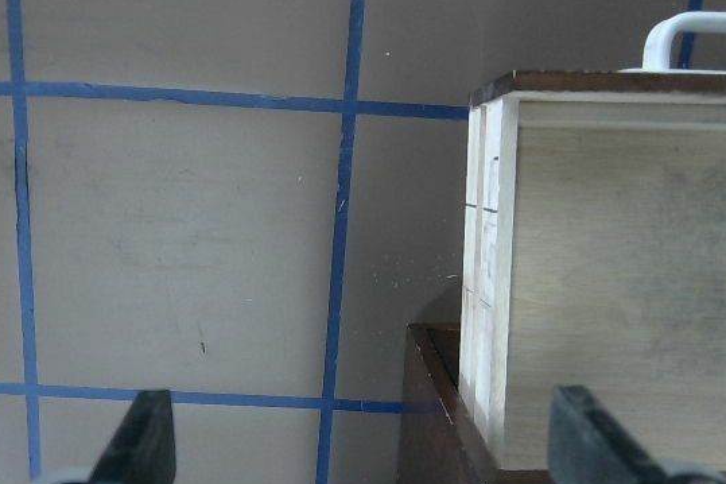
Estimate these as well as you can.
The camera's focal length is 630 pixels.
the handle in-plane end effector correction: 0.17 meters to the right, 0.11 meters up.
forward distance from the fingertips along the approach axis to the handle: 0.19 meters.
